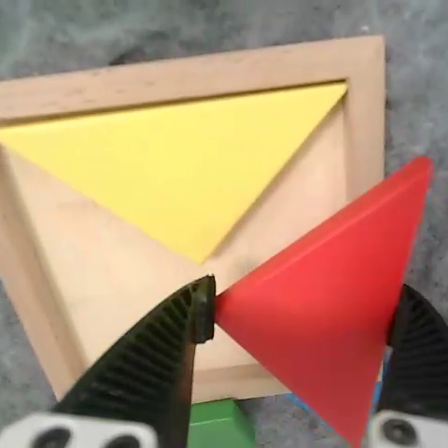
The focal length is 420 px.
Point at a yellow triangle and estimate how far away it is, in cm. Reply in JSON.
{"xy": [179, 168], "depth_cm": 12.9}
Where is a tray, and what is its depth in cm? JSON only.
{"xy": [151, 78], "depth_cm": 11.8}
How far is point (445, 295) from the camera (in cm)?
17.1
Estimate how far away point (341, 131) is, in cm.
13.3
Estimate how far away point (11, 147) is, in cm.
12.1
